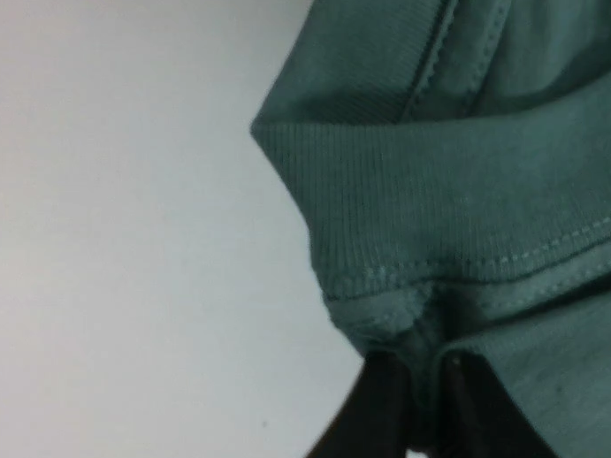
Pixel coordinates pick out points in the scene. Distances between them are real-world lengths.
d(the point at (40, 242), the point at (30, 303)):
1.8cm
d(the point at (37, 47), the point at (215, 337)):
7.9cm
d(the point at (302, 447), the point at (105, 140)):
9.8cm
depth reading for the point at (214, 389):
21.2cm
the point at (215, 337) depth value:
20.3cm
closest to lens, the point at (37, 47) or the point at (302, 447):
the point at (37, 47)
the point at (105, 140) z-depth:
17.9cm
